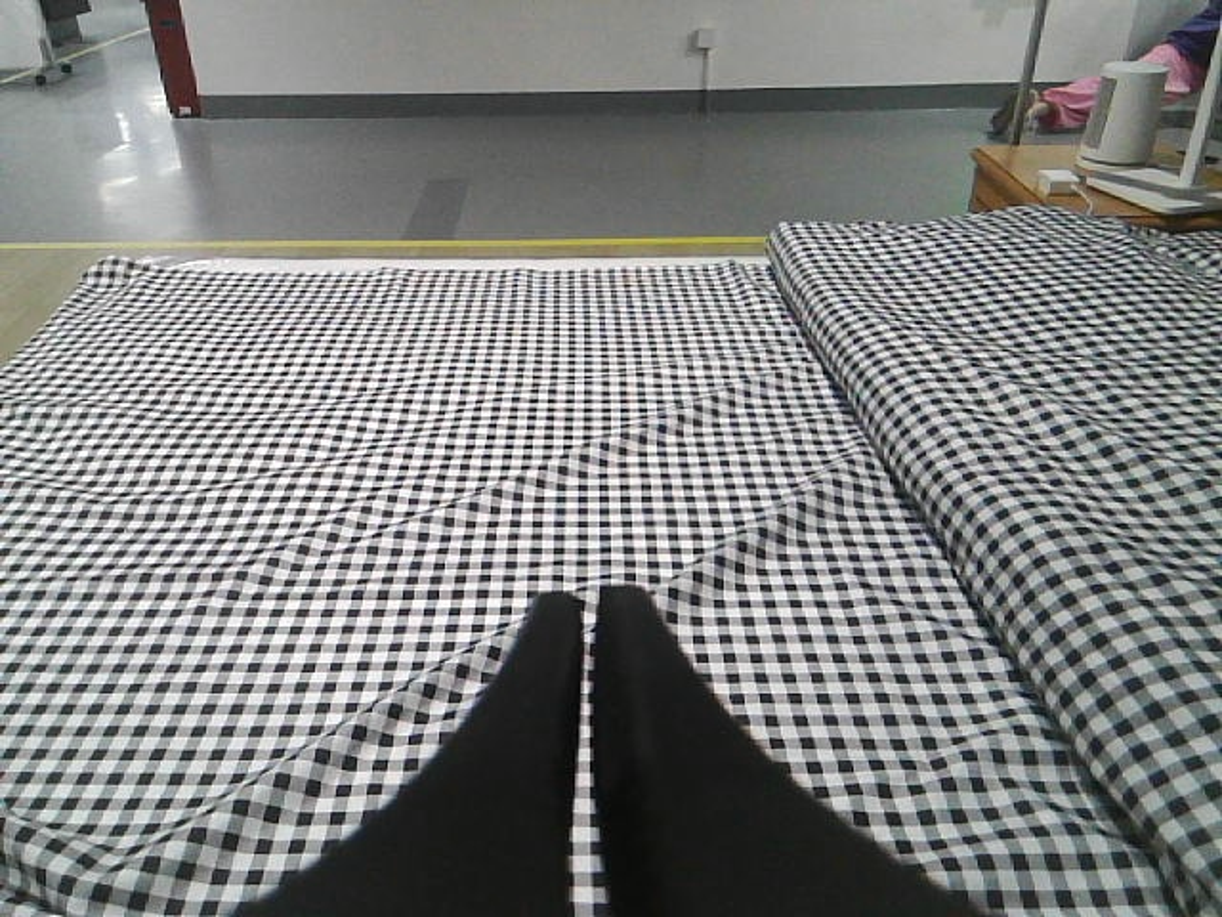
Prompt: Next: overall length of the white cylinder near [1121, 125]. [m]
Response: 0.19 m

Prompt: Does the white cylinder near [1121, 125] measure less than 0.26 m from side to side?
Response: yes

Prompt: Tell me how far into the scene the white desk lamp near [1156, 190] sits, measured from the camera. [m]
Response: 1.70 m

Prompt: Depth estimate for the white cylinder near [1121, 125], please. [m]
Response: 1.81 m

